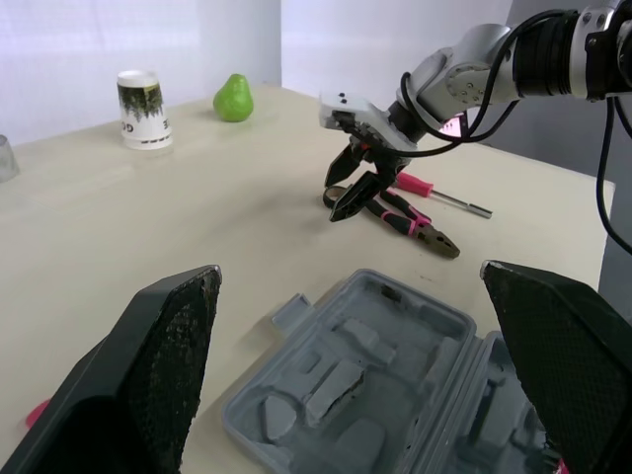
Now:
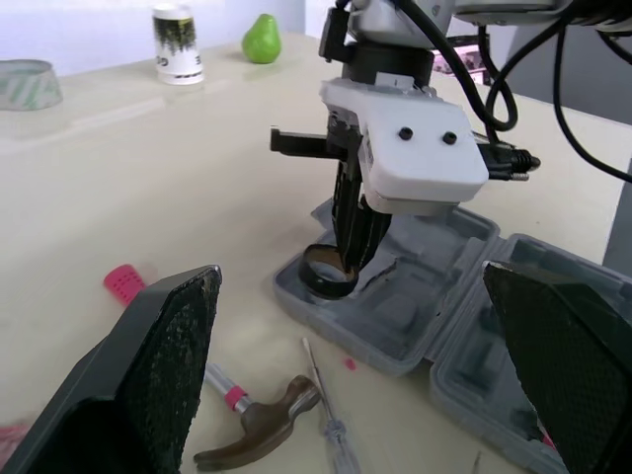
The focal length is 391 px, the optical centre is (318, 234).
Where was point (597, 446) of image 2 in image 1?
on the gripper
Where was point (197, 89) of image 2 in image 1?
[165, 152]
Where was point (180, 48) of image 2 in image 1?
[145, 115]
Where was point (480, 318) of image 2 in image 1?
[455, 449]
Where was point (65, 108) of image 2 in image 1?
[21, 182]
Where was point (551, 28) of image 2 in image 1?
moved
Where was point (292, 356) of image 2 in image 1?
out of view
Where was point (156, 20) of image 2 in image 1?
[120, 87]
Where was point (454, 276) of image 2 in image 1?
[427, 391]
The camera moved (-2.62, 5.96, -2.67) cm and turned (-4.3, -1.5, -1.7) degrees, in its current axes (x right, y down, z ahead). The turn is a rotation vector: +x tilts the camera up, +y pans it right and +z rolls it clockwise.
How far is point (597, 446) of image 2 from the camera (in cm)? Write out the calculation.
Match in image 1: it moves with the camera, so can't triangulate
Depth by eye ≈ 6.3 cm
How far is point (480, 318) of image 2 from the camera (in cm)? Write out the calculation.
Match in image 1: (455, 449)
Lens distortion: small
Corrected for the turn = (455, 449) rotated by (4.3, 1.5, 1.7) degrees = (455, 418)
Shift in y = 418 - 318 = 100 px
Pixels from centre = 418 - 234 = 184 px
Depth = (focal length · move down - pixels from centre · move ahead) / shift = (391 · 5.96 - 184 · (-2.67)) / 100 = (2330.36 - (-491.28)) / 100 = 2821.64 / 100 = 28.2 cm
